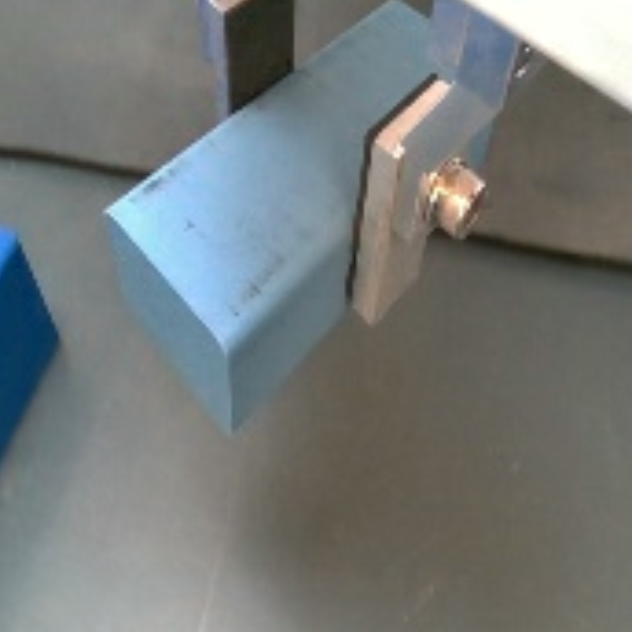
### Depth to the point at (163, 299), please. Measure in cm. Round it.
14cm

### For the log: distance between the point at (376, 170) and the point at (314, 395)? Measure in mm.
124mm

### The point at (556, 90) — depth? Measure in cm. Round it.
26cm

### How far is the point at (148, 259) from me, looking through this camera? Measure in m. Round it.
0.14m

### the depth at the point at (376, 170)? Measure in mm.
130mm

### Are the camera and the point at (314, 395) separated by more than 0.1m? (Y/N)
Y

